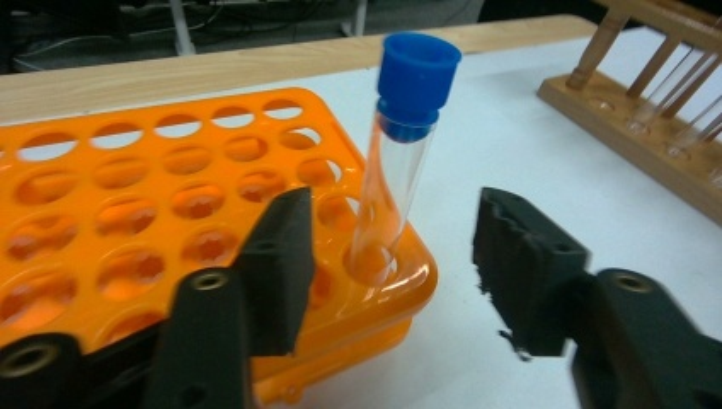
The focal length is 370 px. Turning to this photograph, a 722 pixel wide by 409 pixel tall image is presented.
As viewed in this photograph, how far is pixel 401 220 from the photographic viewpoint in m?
0.106

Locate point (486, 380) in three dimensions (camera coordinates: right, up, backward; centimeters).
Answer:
(4.9, -6.9, -14.5)

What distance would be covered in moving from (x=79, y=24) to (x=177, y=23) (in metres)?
0.392

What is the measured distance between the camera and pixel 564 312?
2.89 inches

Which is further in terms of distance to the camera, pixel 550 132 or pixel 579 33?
pixel 579 33

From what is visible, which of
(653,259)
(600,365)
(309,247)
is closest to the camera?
(600,365)

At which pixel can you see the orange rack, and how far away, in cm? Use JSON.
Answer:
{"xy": [128, 171], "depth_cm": 13.4}

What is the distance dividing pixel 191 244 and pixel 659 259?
233mm

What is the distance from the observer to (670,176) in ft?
0.788

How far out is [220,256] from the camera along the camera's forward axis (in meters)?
0.121

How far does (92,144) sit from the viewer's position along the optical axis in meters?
0.141

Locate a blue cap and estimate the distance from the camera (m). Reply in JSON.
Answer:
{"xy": [418, 75], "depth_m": 0.072}

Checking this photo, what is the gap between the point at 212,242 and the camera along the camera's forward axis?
0.121 m

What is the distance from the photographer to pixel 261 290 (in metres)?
0.070

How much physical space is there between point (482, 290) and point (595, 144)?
172 mm

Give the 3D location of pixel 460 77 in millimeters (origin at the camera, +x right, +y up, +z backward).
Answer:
(84, 108, -313)

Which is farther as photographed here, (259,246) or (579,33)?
(579,33)

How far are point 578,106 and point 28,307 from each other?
1.081ft

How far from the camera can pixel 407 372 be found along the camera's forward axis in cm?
14.4
